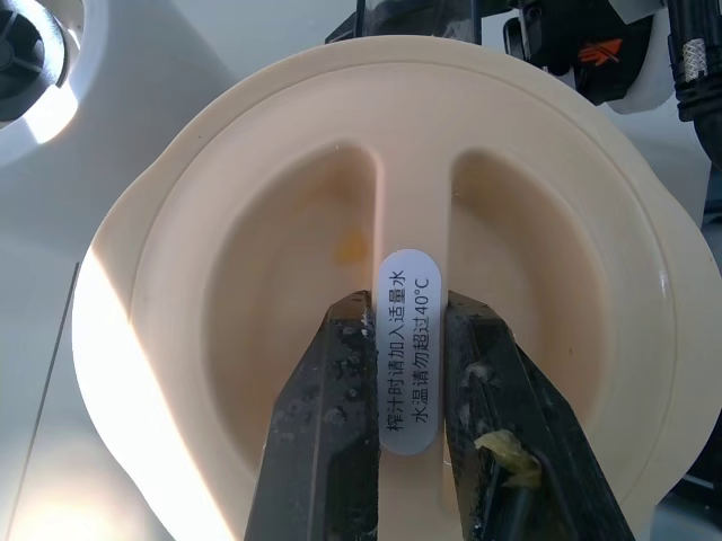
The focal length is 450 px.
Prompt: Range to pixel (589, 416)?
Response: 97 millimeters

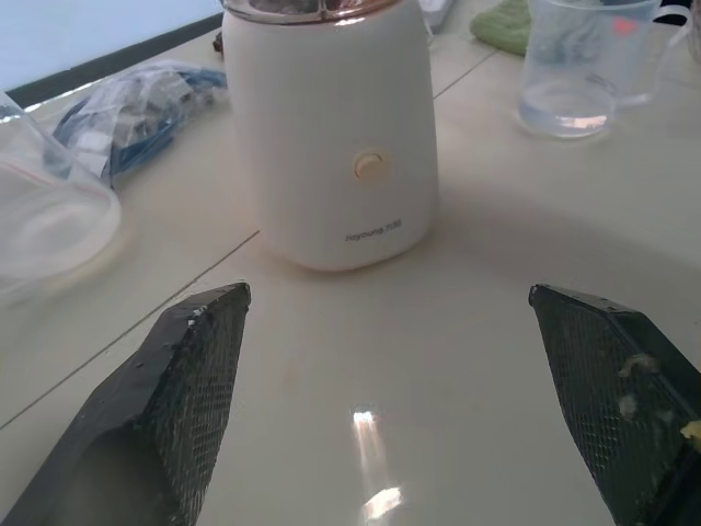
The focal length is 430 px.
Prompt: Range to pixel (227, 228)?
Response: 346 millimeters

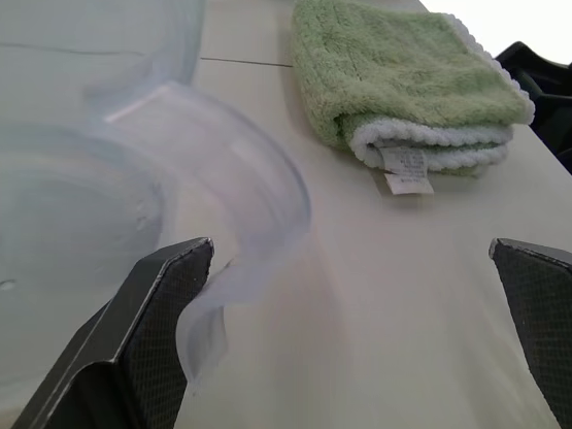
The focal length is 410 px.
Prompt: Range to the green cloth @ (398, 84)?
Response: 242 millimeters

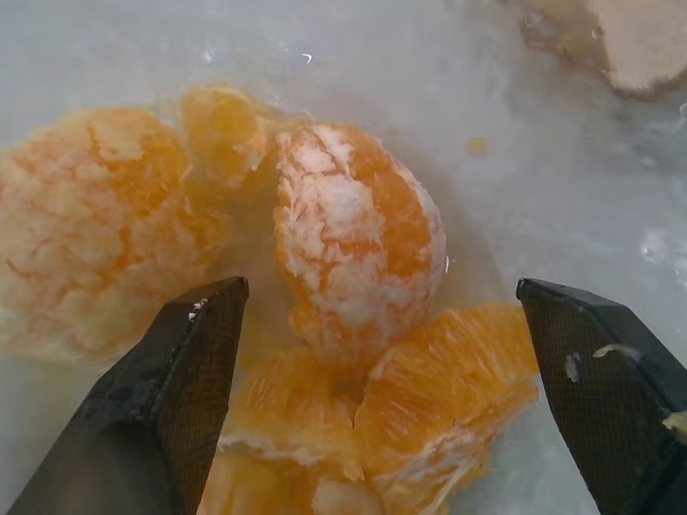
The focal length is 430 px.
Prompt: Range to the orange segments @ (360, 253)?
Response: 88 millimeters

